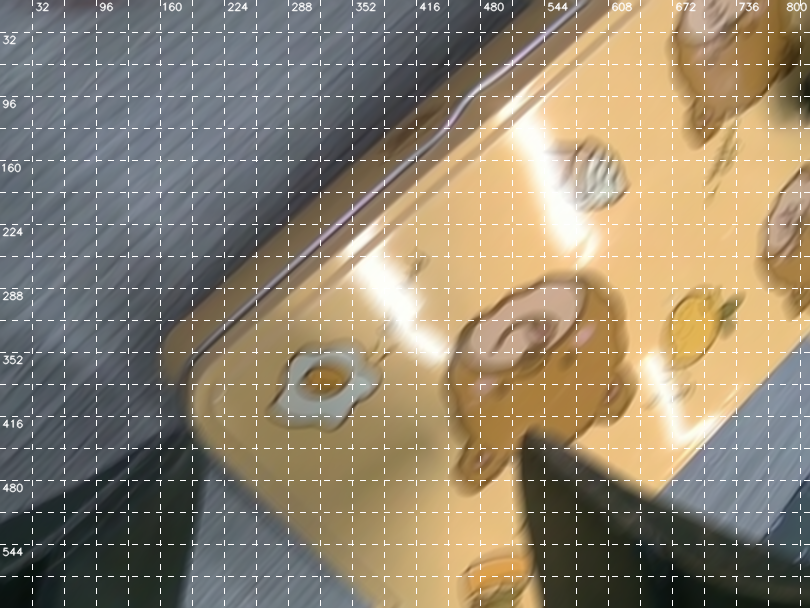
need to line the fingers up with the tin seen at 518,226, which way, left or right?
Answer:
right
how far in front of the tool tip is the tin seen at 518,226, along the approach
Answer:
about 4.7 cm
